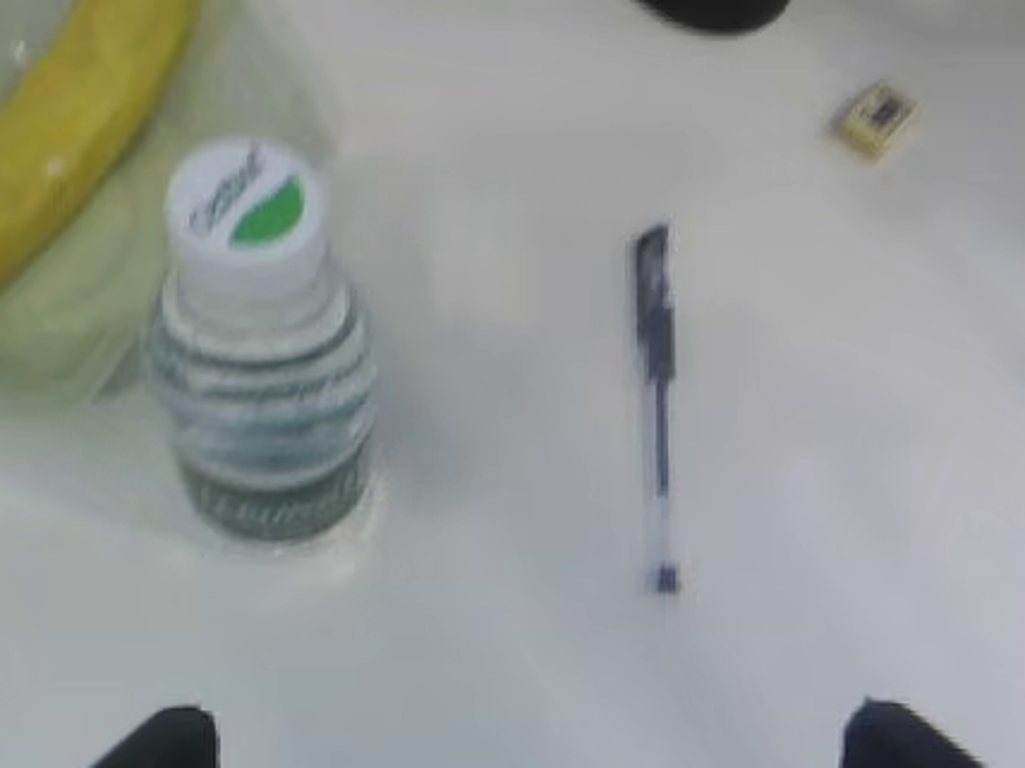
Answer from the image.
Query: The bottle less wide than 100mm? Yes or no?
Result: Yes
